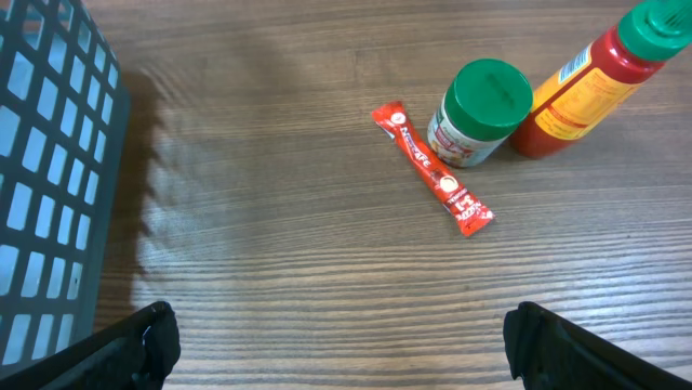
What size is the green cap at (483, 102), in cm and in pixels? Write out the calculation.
True size ≈ 6.7 cm
Endpoints: (458, 128), (517, 69)
Size in the image = √((517 - 458)² + (128 - 69)²) = 83 px
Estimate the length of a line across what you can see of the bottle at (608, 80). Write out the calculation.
True size ≈ 4.8 cm
Endpoints: (582, 51), (624, 99)
Size in the image = √((624 - 582)² + (99 - 51)²) = 64 px
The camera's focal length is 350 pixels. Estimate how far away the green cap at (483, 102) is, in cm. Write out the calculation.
Distance from the camera = focal length × true size / size in the image = 350 × 6.7 / 83 = 28.3 cm
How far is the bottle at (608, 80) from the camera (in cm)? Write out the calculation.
Distance from the camera = focal length × true size / size in the image = 350 × 4.8 / 64 = 26.2 cm
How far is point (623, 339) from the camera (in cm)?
30.6
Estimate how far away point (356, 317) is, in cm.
30.5
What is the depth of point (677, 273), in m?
0.325
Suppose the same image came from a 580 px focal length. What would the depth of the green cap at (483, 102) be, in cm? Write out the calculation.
Distance from the camera = focal length × true size / size in the image = 580 × 6.7 / 83 = 46.8 cm
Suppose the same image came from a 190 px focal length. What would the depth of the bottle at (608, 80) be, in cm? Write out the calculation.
Distance from the camera = focal length × true size / size in the image = 190 × 4.8 / 64 = 14.2 cm
